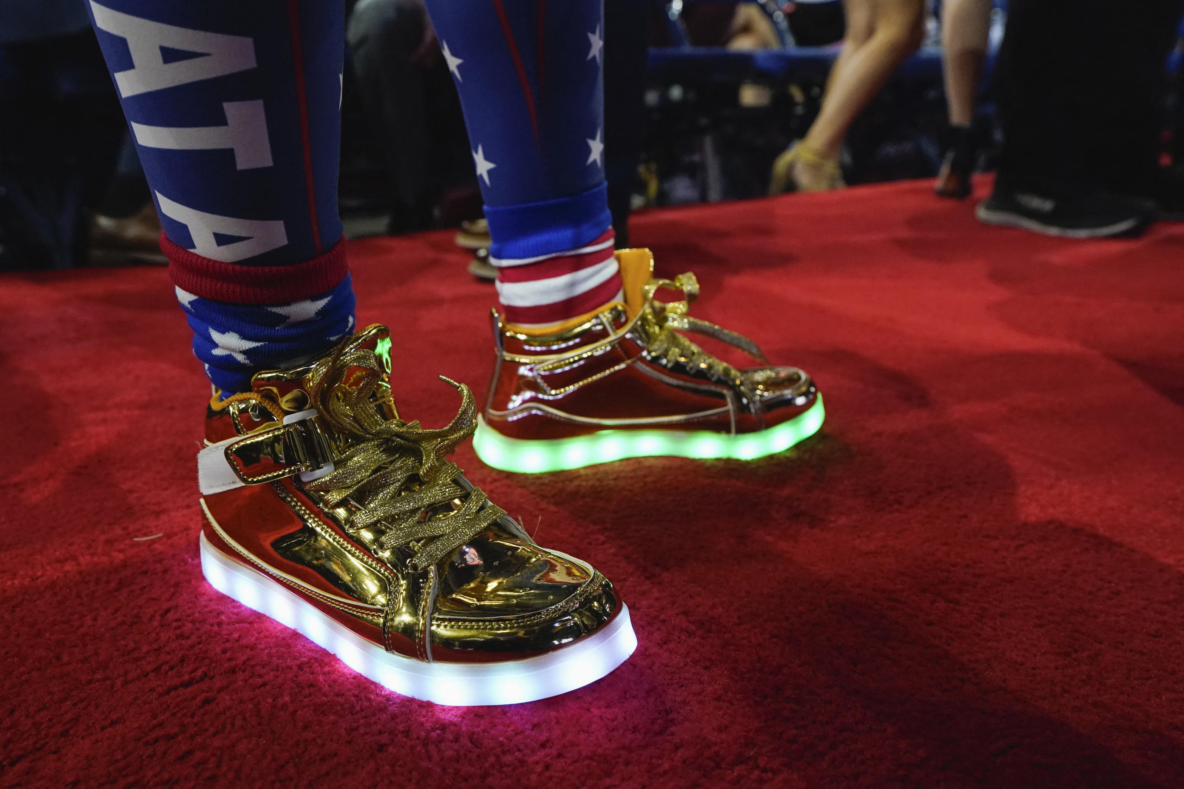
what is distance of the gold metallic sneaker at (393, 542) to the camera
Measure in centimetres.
44.9 cm.
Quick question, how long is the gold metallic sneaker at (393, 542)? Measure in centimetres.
25.5 cm.
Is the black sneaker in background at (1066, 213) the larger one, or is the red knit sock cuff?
The black sneaker in background.
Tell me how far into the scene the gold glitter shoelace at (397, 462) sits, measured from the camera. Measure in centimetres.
48.0 cm.
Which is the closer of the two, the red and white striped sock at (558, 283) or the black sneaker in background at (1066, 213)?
The red and white striped sock.
